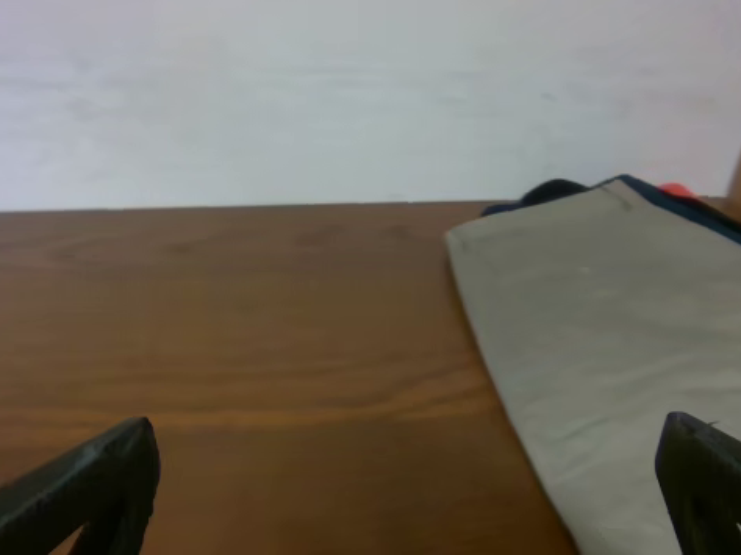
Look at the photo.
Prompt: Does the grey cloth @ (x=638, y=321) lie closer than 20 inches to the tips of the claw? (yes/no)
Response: Yes.

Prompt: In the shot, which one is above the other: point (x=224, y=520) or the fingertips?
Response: The fingertips.

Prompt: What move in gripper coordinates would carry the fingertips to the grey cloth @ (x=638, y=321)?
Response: Right by 6.6 inches / down by 4.5 inches / forward by 9.7 inches.

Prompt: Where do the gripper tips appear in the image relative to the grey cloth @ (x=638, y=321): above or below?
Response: Below.

